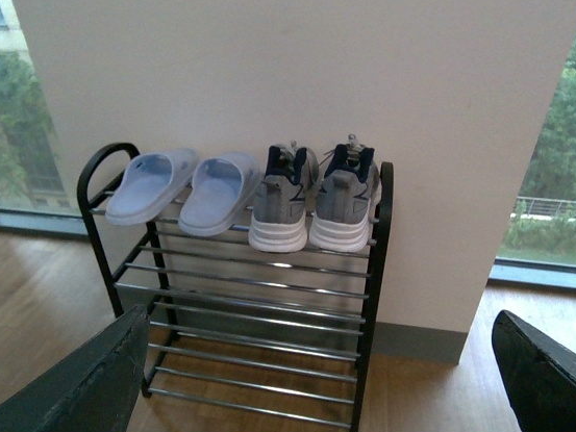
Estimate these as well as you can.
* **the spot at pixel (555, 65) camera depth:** 23.2 inches
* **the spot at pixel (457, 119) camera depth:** 25.2 inches
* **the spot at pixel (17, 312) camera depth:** 47.6 inches
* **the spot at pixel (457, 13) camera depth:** 22.8 inches
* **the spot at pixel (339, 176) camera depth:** 22.1 inches
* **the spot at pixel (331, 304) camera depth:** 36.6 inches
